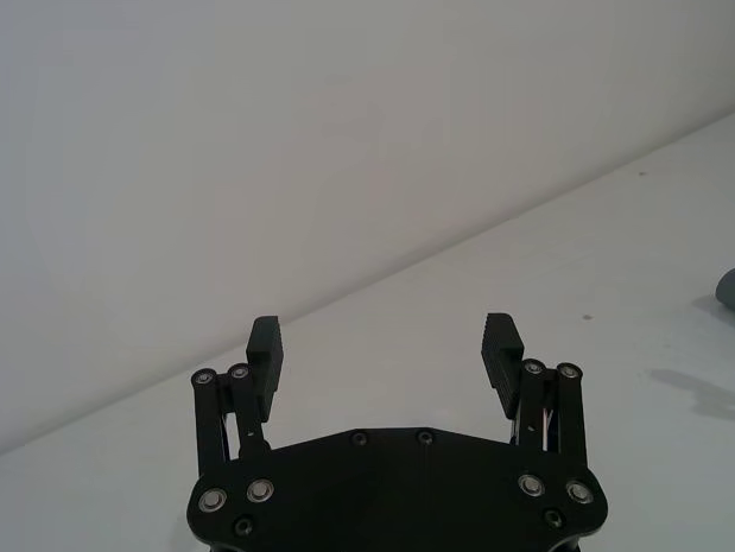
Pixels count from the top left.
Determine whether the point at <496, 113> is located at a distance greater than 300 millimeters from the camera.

Yes.

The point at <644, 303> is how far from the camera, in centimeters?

36.9 centimeters or so.

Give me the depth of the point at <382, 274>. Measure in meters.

Maybe 0.481 meters.

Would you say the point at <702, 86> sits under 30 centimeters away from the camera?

No.

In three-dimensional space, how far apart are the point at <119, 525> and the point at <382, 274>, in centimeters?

My estimate is 30.2 centimeters.

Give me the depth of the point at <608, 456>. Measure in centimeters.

26.3 centimeters, roughly.

